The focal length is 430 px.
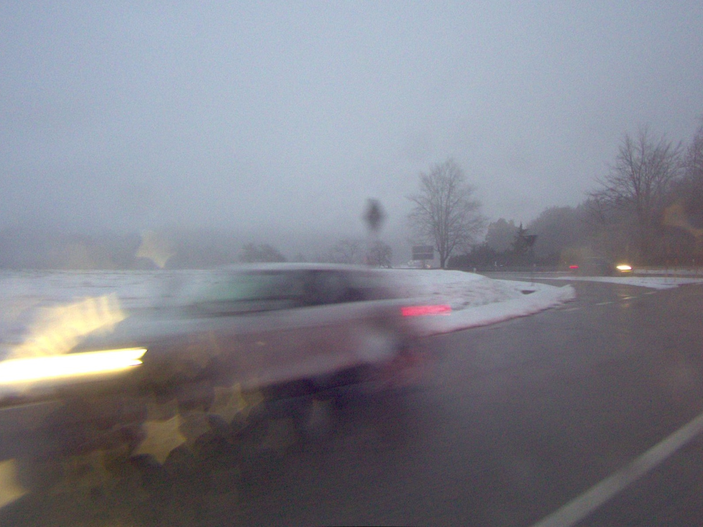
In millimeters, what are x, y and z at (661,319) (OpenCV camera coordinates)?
(7871, 1363, 10621)

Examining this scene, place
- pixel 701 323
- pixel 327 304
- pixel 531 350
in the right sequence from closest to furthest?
pixel 327 304
pixel 531 350
pixel 701 323

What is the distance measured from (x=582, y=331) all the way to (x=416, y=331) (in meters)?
5.97

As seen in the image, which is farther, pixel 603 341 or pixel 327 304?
pixel 603 341

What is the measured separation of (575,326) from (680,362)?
3746 mm

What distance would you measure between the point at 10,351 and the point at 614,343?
10226 millimetres

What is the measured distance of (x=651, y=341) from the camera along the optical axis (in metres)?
7.89

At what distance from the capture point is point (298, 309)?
14.0 ft

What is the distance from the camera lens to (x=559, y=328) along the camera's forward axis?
31.6ft

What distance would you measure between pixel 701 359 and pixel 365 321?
18.7 feet

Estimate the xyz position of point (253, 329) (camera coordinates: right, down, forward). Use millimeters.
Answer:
(-881, 573, 3952)

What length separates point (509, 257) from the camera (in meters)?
73.4

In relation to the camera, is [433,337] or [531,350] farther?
[531,350]

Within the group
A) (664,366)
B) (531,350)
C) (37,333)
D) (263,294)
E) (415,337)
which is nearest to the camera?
(263,294)

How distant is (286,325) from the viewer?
13.5 feet

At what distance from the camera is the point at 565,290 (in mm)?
18118

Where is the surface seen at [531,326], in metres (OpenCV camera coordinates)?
(4.28, 1.43, 10.09)

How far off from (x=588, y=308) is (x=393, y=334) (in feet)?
34.6

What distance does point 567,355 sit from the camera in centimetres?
696

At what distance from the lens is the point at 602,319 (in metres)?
11.0

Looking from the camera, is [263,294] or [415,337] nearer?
[263,294]

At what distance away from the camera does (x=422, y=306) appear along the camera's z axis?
5.19 meters

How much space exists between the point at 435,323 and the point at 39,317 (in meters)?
7.09
